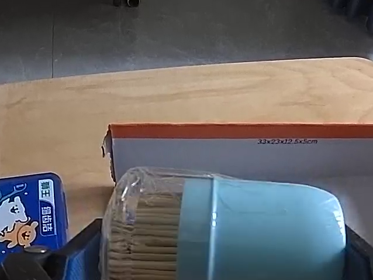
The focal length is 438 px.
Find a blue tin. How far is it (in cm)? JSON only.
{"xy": [15, 220], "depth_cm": 21.1}
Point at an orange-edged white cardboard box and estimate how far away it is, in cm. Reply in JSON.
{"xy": [279, 147], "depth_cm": 27.3}
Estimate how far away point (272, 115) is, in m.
0.351
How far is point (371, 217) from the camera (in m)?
0.273
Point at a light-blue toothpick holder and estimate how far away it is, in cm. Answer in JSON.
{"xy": [261, 246], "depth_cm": 11.1}
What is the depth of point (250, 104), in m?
0.356
